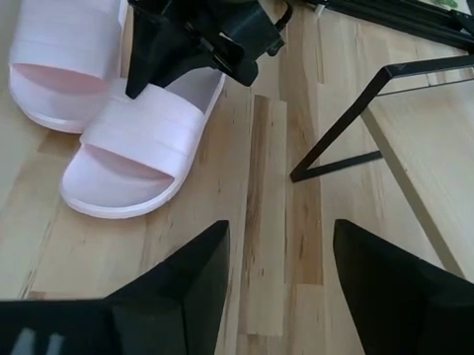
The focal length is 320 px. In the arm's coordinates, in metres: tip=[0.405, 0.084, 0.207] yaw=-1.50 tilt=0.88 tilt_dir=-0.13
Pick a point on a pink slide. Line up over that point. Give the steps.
Pink slide: at (127, 169)
Where the gripper would land: (211, 306)
Offset right in the picture ≈ -0.092 m
Offset up in the picture ≈ 0.118 m
Picture right, in the arm's axes = (cos(yaw), sin(yaw)) = (cos(-1.50), sin(-1.50)) = (0.071, -0.997)
Picture up, in the arm's axes = (-sin(yaw), cos(yaw)) = (0.997, 0.071)
Move = offset right · picture right + offset up · picture up = -0.092 · (0.071, -0.997) + 0.118 · (0.997, 0.071) = (0.111, 0.100) m
Goal = tip + move = (0.405, 0.084) + (0.111, 0.100) = (0.516, 0.184) m
Distance to move = √(0.111² + 0.100²) = 0.149 m
Lined up before the move (within 0.02 m)? 0.149 ≥ 0.02, so no
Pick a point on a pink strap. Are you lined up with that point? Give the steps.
Pink strap: at (147, 128)
Where the gripper would land: (211, 306)
Offset right in the picture ≈ -0.076 m
Offset up in the picture ≈ 0.142 m
Picture right, in the arm's axes = (cos(yaw), sin(yaw)) = (cos(-1.50), sin(-1.50)) = (0.071, -0.997)
Picture up, in the arm's axes = (-sin(yaw), cos(yaw)) = (0.997, 0.071)
Move = offset right · picture right + offset up · picture up = -0.076 · (0.071, -0.997) + 0.142 · (0.997, 0.071) = (0.136, 0.086) m
Goal = tip + move = (0.405, 0.084) + (0.136, 0.086) = (0.541, 0.170) m
Distance to move = √(0.136² + 0.086²) = 0.161 m
Lined up (within 0.02 m)? 0.161 ≥ 0.02, so no
